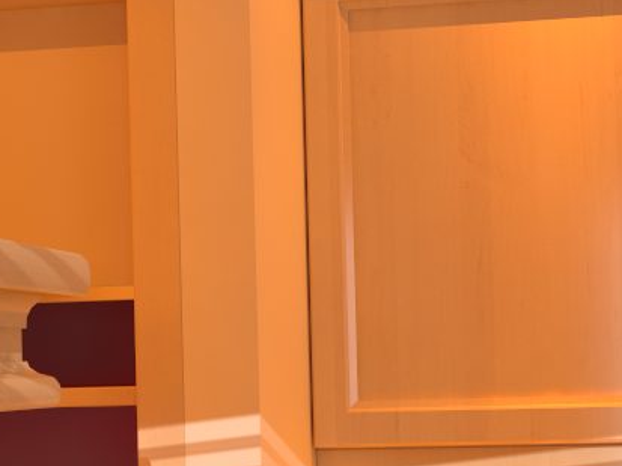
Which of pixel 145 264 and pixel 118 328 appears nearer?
pixel 145 264

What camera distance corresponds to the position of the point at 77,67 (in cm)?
188

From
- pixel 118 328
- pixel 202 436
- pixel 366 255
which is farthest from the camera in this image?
pixel 118 328

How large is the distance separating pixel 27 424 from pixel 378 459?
758 millimetres

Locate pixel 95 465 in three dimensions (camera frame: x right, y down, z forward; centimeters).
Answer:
(-38, 41, 239)

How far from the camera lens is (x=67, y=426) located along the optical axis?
2.41 m

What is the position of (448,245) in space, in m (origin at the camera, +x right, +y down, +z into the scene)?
(0.20, 0.02, 1.95)

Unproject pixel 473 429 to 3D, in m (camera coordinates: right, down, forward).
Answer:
(0.23, 0.28, 1.91)

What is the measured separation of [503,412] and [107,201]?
0.63 metres

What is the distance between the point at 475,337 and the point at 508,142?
286 millimetres

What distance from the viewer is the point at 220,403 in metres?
1.72

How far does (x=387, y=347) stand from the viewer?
6.42ft

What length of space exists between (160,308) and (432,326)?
16.6 inches

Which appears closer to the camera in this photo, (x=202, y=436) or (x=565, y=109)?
(x=202, y=436)

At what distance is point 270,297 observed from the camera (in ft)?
5.86

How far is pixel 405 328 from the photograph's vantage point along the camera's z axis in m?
1.95

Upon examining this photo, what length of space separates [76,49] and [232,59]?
25cm

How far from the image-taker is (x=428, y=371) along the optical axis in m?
1.94

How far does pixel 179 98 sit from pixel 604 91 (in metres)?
0.61

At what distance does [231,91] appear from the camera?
5.76 feet

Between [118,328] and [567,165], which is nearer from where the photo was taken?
[567,165]

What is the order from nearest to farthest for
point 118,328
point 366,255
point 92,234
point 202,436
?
1. point 202,436
2. point 92,234
3. point 366,255
4. point 118,328

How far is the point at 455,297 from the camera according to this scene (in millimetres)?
1940
